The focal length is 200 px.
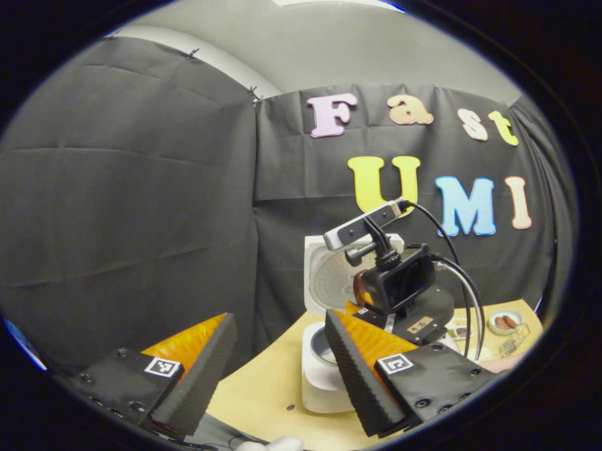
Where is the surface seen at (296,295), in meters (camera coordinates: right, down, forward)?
(-0.015, 0.425, 1.015)

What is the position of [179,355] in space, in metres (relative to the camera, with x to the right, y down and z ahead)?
(-0.063, 0.081, 0.071)

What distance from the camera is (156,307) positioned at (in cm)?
53.1

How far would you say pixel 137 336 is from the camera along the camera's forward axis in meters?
0.430

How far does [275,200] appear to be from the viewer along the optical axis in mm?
1047

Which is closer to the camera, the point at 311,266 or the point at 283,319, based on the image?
the point at 311,266

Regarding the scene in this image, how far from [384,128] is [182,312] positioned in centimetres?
136.9

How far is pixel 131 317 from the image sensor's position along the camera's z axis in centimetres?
43.2

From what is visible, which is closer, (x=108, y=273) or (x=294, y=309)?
(x=108, y=273)

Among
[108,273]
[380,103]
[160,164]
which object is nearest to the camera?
[108,273]

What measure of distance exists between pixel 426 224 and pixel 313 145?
743 millimetres

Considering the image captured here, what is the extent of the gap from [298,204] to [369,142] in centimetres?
53.0

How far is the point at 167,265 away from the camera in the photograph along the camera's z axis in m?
0.606

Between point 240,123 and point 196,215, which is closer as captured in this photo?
point 196,215

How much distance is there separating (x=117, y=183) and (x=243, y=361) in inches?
45.90

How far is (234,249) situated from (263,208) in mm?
302

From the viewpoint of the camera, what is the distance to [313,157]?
1.008 metres

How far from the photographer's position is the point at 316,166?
3.283 ft

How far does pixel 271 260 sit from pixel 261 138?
83.1 cm

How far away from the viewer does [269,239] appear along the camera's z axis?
41.39 inches

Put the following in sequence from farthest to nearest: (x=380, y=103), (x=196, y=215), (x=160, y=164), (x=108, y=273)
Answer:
(x=380, y=103) > (x=196, y=215) > (x=160, y=164) > (x=108, y=273)

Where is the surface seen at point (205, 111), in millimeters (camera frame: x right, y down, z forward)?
(-456, -660, 765)

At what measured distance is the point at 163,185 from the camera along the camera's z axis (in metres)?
0.608
